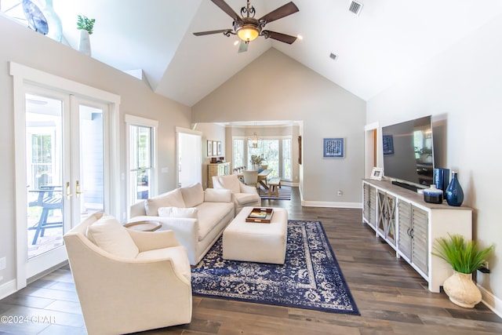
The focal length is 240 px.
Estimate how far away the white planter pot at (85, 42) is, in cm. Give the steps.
Opposite edges: (83, 29), (84, 53)
True size ≈ 34.5 cm
Size in the image = √((84 − 83)² + (53 − 29)²) = 24 px
Depth = focal length × true size / size in the image = 240 × 34.5 / 24 = 345.0 cm
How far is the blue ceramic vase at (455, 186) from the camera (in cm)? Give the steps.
Opposite edges: (454, 171), (454, 206)
True size ≈ 35.5 cm
Size in the image = 206 − 171 = 35 px
Depth = focal length × true size / size in the image = 240 × 35.5 / 35 = 243.4 cm
